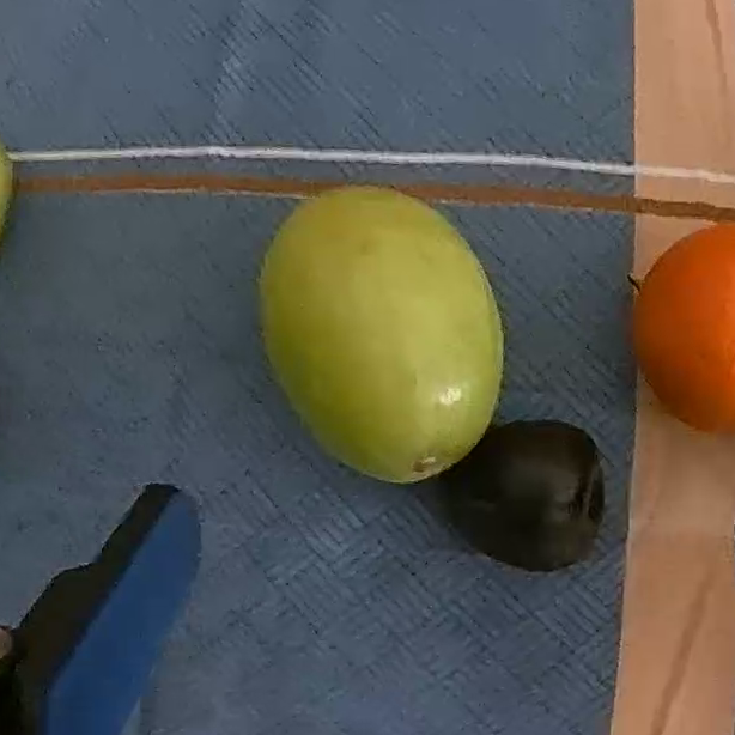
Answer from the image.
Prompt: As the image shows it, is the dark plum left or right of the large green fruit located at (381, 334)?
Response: Right

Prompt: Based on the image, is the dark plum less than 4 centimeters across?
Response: Yes

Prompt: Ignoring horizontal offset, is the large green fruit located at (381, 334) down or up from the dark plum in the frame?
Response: Up

